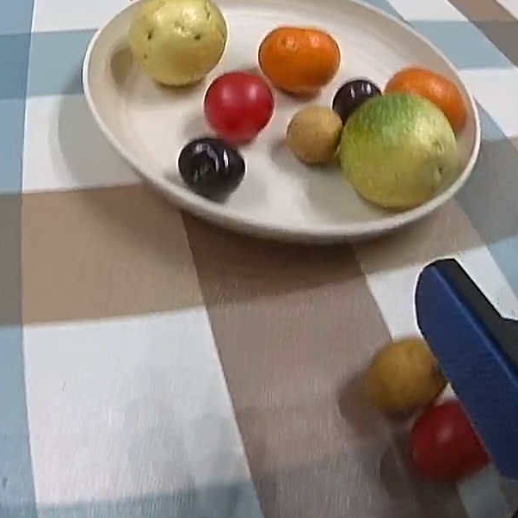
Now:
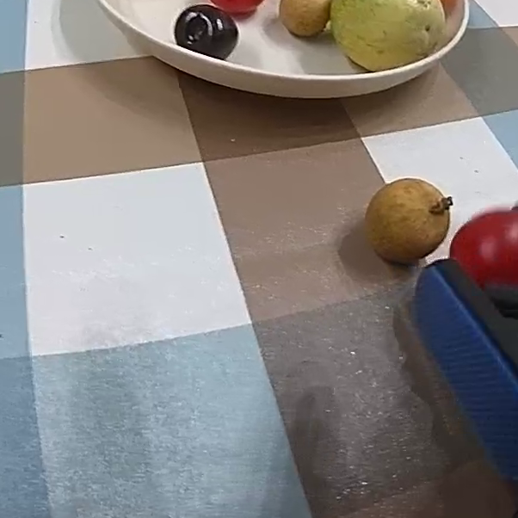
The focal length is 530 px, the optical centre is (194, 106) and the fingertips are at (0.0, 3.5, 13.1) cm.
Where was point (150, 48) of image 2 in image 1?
[153, 184]
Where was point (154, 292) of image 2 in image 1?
[156, 444]
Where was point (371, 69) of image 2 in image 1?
[380, 208]
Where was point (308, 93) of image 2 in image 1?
[315, 240]
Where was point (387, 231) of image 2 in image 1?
[387, 393]
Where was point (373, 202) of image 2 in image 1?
[376, 360]
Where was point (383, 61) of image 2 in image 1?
[393, 201]
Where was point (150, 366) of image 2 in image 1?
out of view
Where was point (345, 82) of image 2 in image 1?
[354, 231]
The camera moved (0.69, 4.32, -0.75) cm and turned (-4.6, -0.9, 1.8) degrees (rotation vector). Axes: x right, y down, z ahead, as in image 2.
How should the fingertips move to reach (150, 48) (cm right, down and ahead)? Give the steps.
Same point in image 1: (153, 184)
Lens distortion: small
Corrected for the turn = (153, 184) rotated by (4.6, 0.9, -1.8) degrees = (163, 142)
Shift in y = 142 - 48 = 94 px
Pixels from centre = 142 - 106 = 36 px
Depth = (focal length · move down - pixels from centre · move ahead) / shift = (530 · 4.32 - 36 · (-0.75)) / 94 = (2289.6 - (-27)) / 94 = 2316.6 / 94 = 24.6 cm
Right of the camera = (x - centre x) · depth / focal length = (150 - 194) · 24.6 / 530 = -2.0 cm
Down from the camera = (y - centre y) · depth / focal length = (48 - 106) · 24.6 / 530 = -2.7 cm
Offset = (right, down, depth) - fingertips = (-2.0, -2.7, 24.6) - (0.0, 3.5, 13.1) = (-2.0, -6.2, 11.5) cm
Is that point where the fingertips would close? no
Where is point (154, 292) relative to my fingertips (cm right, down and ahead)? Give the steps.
Same point in image 1: (156, 444)
Lens distortion: too large to triangulate
Depth by eye ≈ 17.9 cm
Right of the camera ≈ -1.4 cm
Down from the camera ≈ 6.6 cm
Offset = (right, down, depth) - fingertips = (-1.4, 6.6, 17.9) - (0.0, 3.5, 13.1) = (-1.4, 3.1, 4.8) cm
Is that point where the fingertips would close? no
